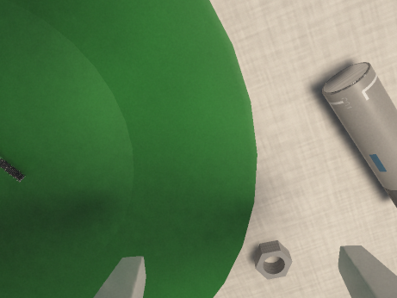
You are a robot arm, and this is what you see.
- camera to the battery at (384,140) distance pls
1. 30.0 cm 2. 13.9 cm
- 2
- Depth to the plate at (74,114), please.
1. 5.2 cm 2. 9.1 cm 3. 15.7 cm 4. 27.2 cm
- 3
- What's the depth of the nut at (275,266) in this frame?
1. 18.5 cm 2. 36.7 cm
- 1
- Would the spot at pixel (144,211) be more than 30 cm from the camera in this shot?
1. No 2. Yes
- 1
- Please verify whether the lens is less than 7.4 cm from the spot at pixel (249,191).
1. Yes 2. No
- 2
